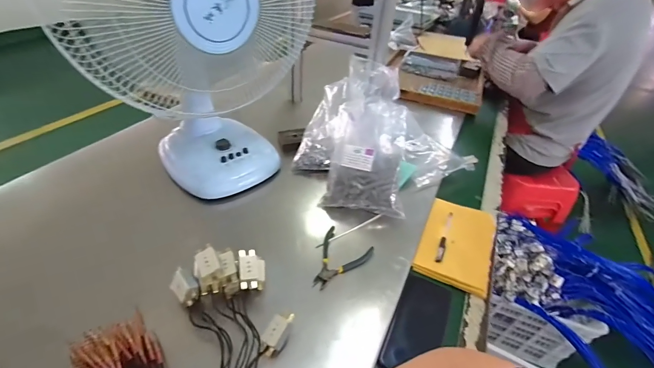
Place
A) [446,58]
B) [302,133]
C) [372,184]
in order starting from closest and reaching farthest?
[372,184] < [302,133] < [446,58]

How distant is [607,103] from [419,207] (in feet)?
3.04

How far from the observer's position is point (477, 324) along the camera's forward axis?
48.9 cm

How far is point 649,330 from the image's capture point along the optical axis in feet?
3.45

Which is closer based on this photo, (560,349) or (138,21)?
(138,21)

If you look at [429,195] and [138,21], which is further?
[429,195]

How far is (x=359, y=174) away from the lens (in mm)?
622

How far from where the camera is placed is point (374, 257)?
54.8 cm

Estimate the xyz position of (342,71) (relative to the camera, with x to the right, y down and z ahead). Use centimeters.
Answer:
(4.9, -36.3, 97.8)

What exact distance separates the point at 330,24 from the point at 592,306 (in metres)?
1.28

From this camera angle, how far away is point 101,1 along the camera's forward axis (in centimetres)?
44.9

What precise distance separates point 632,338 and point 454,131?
935 mm

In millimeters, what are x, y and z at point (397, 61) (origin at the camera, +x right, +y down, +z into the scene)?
(335, -576, 1433)

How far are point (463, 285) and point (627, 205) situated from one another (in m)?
2.32

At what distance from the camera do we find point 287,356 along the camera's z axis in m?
0.42

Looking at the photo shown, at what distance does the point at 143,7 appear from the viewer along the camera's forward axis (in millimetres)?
501

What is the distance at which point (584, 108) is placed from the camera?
3.422 feet

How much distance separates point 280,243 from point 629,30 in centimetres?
114.1

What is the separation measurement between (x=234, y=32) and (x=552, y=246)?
1211 millimetres

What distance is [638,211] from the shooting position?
2024mm

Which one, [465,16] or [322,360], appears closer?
[322,360]

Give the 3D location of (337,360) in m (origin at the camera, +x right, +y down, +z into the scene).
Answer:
(0.015, 0.246, 0.426)

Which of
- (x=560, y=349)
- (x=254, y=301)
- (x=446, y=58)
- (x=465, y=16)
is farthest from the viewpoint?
(x=465, y=16)
